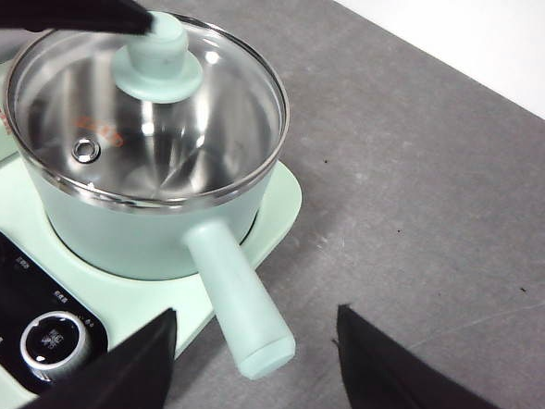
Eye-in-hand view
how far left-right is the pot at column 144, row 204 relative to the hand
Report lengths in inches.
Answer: left: 2.2 in
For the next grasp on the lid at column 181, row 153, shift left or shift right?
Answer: left
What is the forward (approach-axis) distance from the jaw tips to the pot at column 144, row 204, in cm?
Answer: 8.7 cm
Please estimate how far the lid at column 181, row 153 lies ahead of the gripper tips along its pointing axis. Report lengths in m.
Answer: 0.136 m
